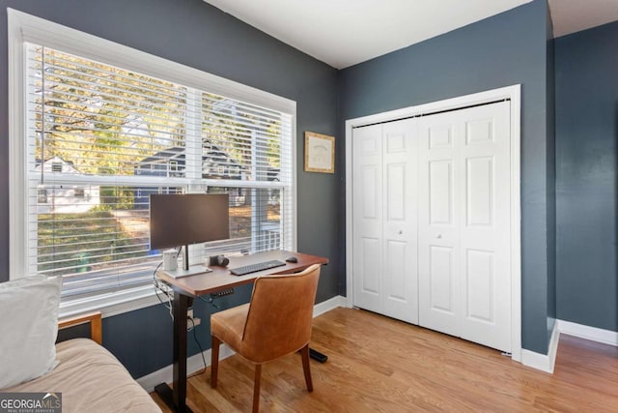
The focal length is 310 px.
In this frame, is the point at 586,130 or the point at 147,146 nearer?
the point at 147,146

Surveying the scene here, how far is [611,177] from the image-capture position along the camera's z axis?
2639mm

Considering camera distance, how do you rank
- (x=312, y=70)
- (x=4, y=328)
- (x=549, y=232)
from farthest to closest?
(x=312, y=70)
(x=549, y=232)
(x=4, y=328)

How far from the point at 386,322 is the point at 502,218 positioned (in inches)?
56.9

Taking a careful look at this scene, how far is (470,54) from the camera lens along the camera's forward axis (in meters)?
2.58

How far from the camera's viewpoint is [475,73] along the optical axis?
255 cm

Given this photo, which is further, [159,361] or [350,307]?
[350,307]

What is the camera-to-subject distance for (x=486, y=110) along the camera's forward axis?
2.49m

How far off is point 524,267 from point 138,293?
2.77 metres

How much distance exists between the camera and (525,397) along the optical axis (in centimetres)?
192

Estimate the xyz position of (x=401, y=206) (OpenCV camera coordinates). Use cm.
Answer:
(91, 0, 303)

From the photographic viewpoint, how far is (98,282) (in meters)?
1.84

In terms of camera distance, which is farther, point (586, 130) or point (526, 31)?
point (586, 130)

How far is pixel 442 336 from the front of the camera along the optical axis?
2.75 m

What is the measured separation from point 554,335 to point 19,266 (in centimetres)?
377

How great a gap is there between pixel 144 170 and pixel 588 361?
3543 mm

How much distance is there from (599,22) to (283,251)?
3343mm

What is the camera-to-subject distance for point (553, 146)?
2738 millimetres

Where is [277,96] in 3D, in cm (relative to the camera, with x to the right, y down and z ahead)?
(-29, -101, 281)

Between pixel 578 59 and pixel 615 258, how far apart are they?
1.80 metres

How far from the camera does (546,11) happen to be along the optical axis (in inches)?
87.3

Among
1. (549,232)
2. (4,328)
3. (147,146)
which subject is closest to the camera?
(4,328)

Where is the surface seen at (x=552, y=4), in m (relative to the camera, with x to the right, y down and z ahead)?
(1.88, -1.56, 2.36)
